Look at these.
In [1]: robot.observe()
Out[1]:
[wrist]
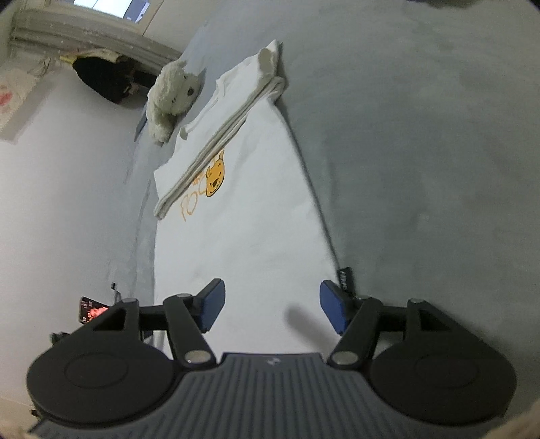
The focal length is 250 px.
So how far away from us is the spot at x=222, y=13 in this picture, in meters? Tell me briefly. 0.726 m, roughly.
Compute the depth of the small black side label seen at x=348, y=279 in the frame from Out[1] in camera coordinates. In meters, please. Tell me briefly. Roughly 0.143 m from the viewpoint.
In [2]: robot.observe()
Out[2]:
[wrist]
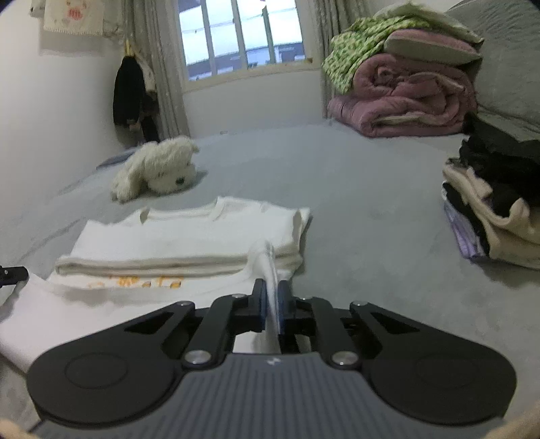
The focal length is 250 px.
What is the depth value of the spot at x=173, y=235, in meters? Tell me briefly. About 0.297 m from the camera.
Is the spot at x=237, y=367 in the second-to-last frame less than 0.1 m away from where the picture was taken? Yes.
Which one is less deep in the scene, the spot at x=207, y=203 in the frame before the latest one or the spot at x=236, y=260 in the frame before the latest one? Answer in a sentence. The spot at x=236, y=260 in the frame before the latest one is closest.
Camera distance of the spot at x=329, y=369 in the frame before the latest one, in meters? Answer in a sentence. The spot at x=329, y=369 in the frame before the latest one sits about 0.053 m away.
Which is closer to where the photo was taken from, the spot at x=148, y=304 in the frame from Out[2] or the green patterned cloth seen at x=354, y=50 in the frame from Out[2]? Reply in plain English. The spot at x=148, y=304 in the frame from Out[2], by the look of it.
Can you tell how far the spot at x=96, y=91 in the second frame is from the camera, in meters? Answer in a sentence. It's 1.663 m away.
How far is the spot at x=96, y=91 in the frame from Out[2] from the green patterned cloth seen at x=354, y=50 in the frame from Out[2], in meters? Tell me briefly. Around 2.231 m.
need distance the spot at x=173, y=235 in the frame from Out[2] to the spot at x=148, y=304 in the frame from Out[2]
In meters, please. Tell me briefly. Just about 0.118 m.
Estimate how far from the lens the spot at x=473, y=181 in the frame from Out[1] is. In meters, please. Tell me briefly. 0.097 m from the camera.
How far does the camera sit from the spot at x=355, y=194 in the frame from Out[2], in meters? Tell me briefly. Roughly 0.357 m from the viewpoint.
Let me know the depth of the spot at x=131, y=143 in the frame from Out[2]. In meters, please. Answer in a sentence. I'd say 2.268 m.
